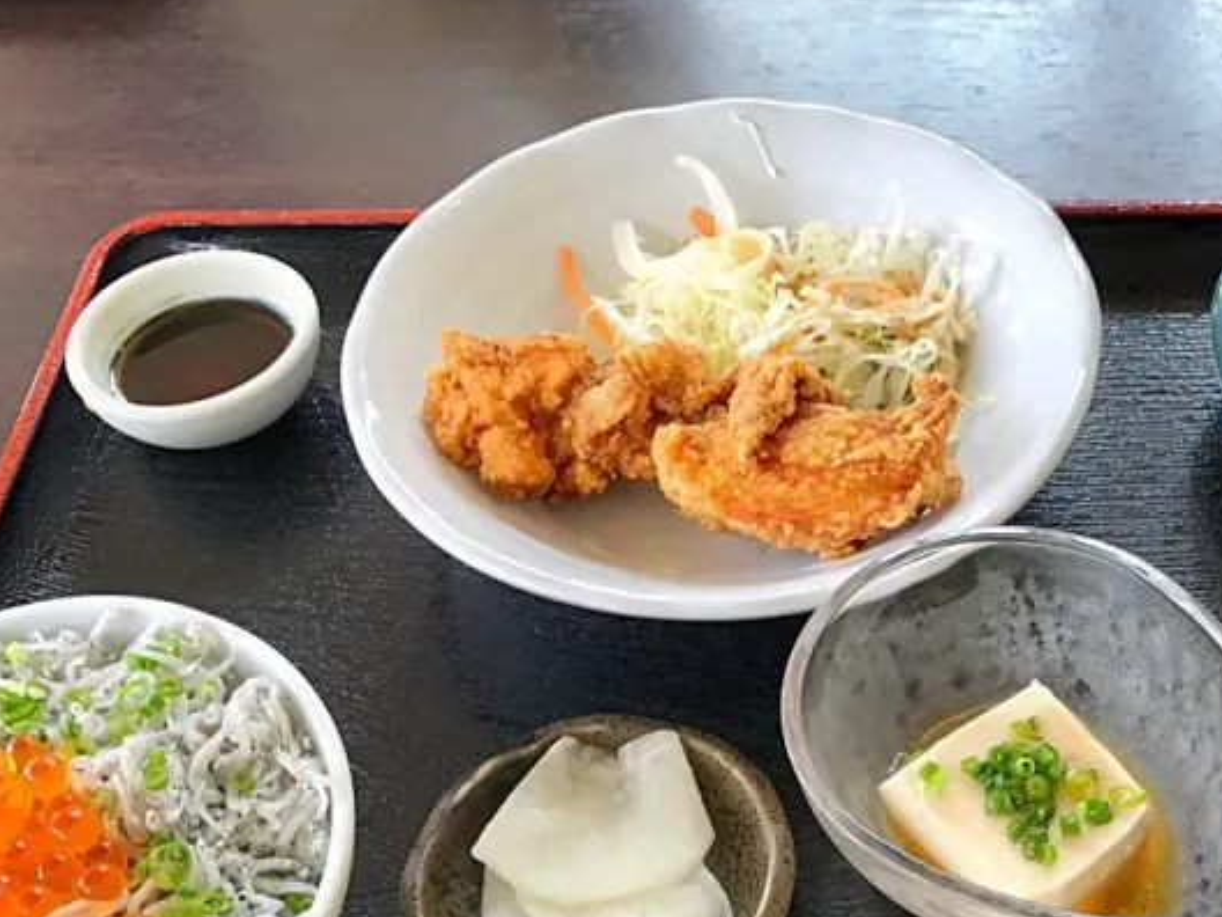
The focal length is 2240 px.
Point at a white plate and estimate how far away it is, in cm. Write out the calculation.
Pixel: (642, 184)
Opposite edges: (350, 392), (1086, 281)
Size in the image = sqrt((1086 - 350)^2 + (392 - 281)^2) = 744 px
Real size: about 17.2 cm
Depth = focal length * real size / size in the image = 2240 * 17.2 / 744 = 51.8 cm
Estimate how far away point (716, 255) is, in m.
0.534
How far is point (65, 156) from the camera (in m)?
0.599
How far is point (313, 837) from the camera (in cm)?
42.4
